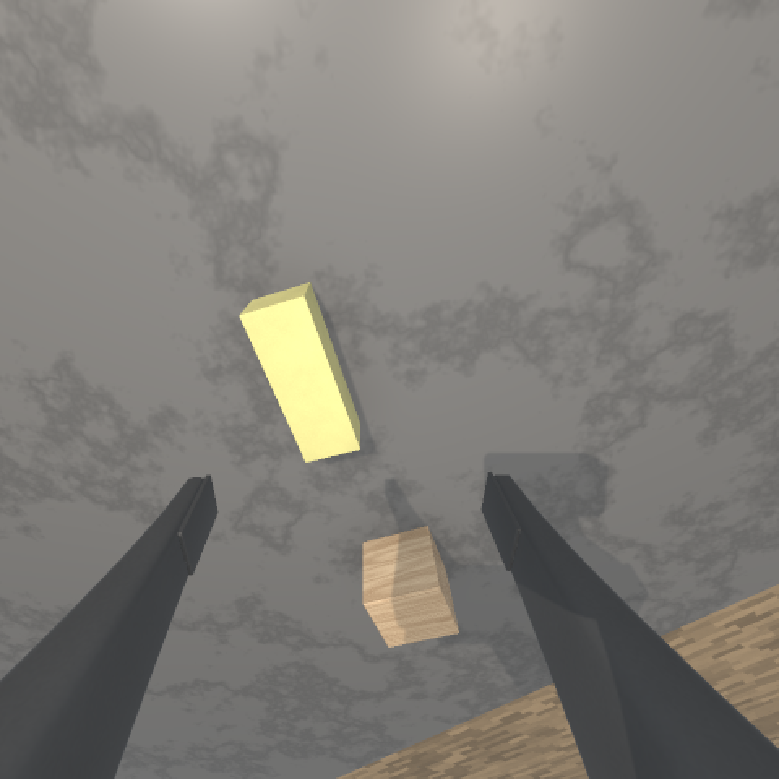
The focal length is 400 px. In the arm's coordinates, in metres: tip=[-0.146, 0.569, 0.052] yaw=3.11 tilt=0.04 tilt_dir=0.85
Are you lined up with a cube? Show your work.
Cube: pixel (408, 588)
Spot straight below the gripper: (355, 318)
Gap right in the image ~ 0.037 m
Gap up in the image ~ -0.181 m
Image right, in the arm's axes = (cos(yaw), sin(yaw)) = (cos(3.11), sin(3.11)) = (-1.000, 0.032)
Image up, in the arm's axes = (-sin(yaw), cos(yaw)) = (-0.032, -1.000)
Move = gap right * image right + gap up * image up = 0.037 * (-1.000, 0.032) + (-0.181) * (-0.032, -1.000) = (-0.031, 0.182) m
New position = tip + move = (-0.146, 0.569) + (-0.031, 0.182) = (-0.177, 0.751) m
Distance to move = sqrt((-0.031)**2 + 0.182**2) = 0.185 m
Lined up (within 0.02 m)? 0.185 >= 0.02, so no
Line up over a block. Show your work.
Block: pixel (304, 370)
Spot straight below the gripper: (355, 318)
Gap right in the image ~ -0.029 m
Gap up in the image ~ -0.021 m
Image right, in the arm's axes = (cos(yaw), sin(yaw)) = (cos(3.11), sin(3.11)) = (-1.000, 0.032)
Image up, in the arm's axes = (-sin(yaw), cos(yaw)) = (-0.032, -1.000)
Move = gap right * image right + gap up * image up = -0.029 * (-1.000, 0.032) + (-0.021) * (-0.032, -1.000) = (0.030, 0.020) m
New position = tip + move = (-0.146, 0.569) + (0.030, 0.020) = (-0.116, 0.589) m
Distance to move = sqrt(0.030**2 + 0.020**2) = 0.036 m
Lined up before the move (within 0.02 m)? 0.036 >= 0.02, so no
